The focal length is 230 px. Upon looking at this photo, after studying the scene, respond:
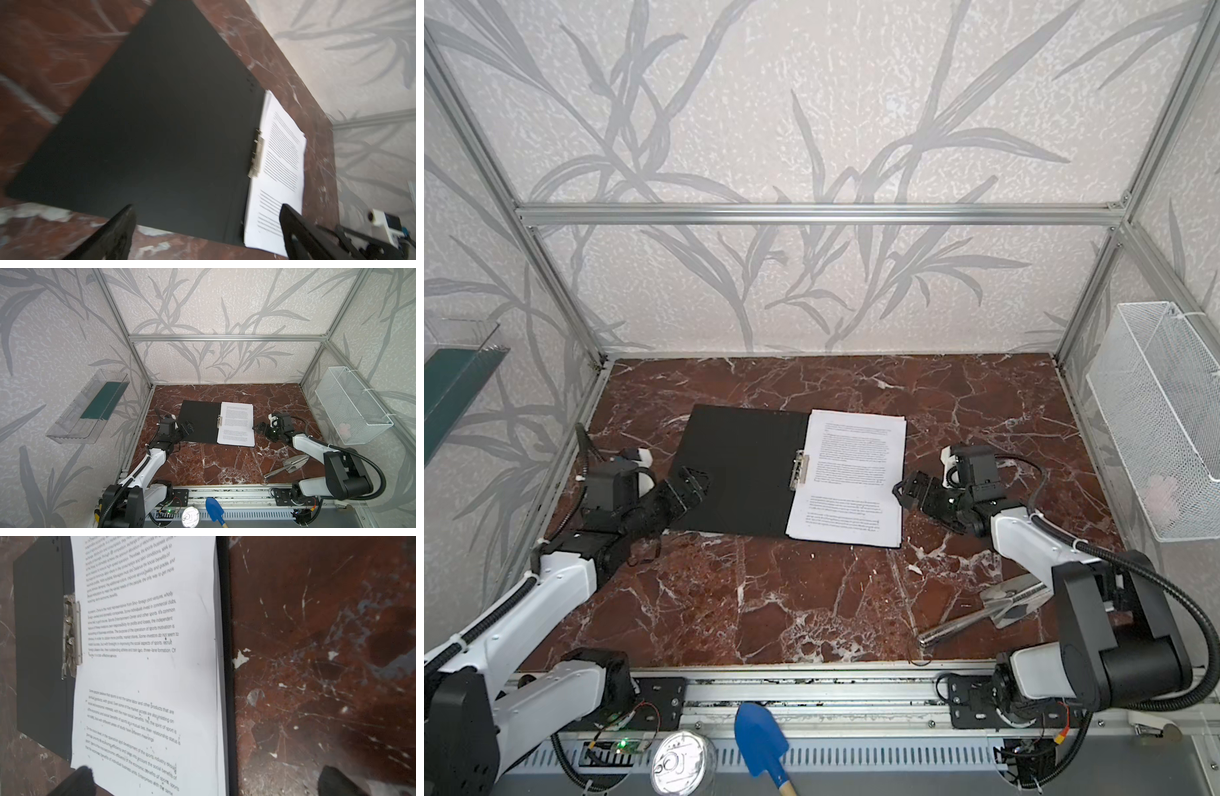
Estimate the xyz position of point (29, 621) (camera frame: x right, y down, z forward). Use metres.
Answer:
(-0.310, -0.073, 0.385)

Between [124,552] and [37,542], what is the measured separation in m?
0.26

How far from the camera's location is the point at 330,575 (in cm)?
11.0

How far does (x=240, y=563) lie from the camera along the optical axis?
0.14 meters

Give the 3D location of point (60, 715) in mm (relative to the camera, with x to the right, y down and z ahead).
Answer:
(-203, 63, 317)

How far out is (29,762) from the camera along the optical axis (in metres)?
0.42

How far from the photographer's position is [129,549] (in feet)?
0.65

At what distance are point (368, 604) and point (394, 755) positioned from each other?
6.2cm

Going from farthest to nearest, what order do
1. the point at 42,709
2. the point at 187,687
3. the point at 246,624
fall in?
the point at 42,709, the point at 187,687, the point at 246,624

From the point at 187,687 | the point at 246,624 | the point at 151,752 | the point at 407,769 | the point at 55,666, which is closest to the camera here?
the point at 407,769

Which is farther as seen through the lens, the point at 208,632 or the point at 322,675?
the point at 208,632

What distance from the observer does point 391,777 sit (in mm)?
104

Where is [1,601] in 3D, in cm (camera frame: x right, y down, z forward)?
(-47.8, -14.1, 51.0)

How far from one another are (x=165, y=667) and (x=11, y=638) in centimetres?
48.2

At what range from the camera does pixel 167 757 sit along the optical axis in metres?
0.18

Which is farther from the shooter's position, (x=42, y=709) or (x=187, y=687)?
(x=42, y=709)

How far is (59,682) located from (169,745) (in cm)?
22.3

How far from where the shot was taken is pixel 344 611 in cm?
10.8

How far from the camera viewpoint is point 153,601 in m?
0.18

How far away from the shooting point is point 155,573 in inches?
7.04

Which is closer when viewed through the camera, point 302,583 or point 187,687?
point 302,583

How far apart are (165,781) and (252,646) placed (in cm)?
12.2

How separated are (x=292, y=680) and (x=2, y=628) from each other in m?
0.64
